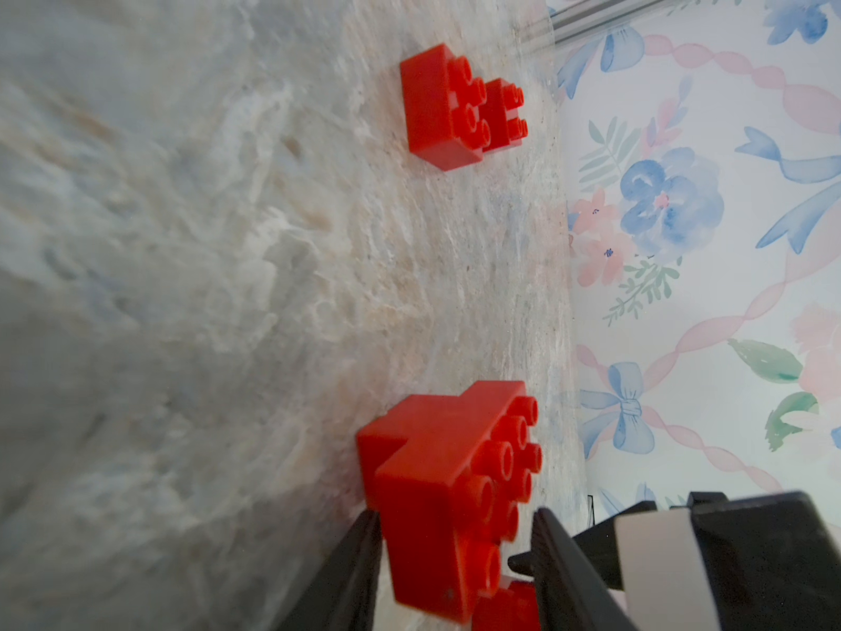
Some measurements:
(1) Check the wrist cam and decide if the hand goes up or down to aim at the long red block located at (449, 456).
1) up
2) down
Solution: 1
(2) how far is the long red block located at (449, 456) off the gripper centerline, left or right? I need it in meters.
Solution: 0.002 metres to the left.
